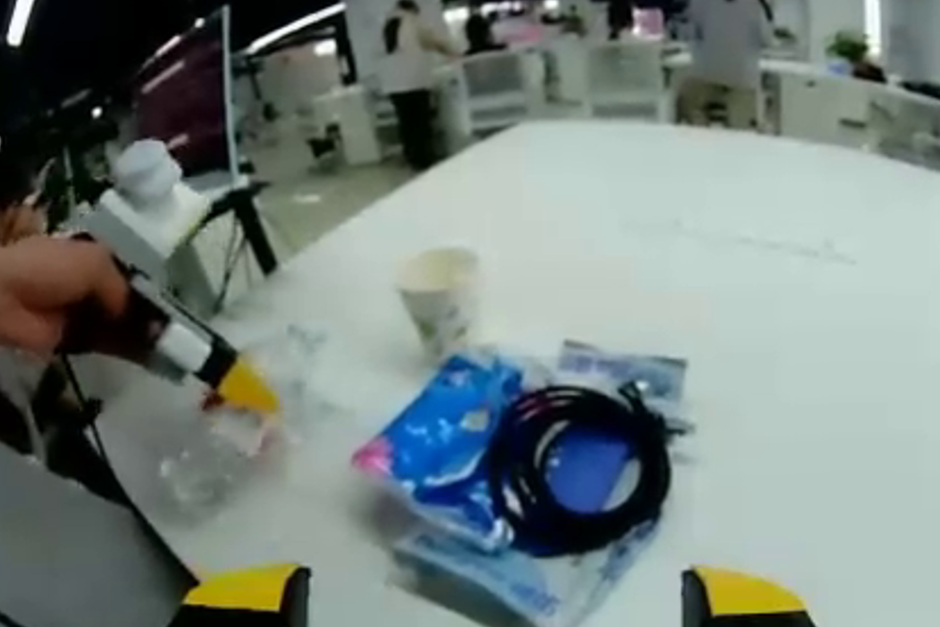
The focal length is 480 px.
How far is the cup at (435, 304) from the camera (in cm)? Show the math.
Physical span ~ 5.7 cm
Opposite edges: (405, 304), (477, 304)
Span in pixels = 477 - 405 = 72 px
Distance = focal length * physical span / span in pixels = 480 * 5.7 / 72 = 38.0 cm
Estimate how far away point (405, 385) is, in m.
0.398
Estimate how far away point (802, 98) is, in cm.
225.6
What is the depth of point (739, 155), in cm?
76.5
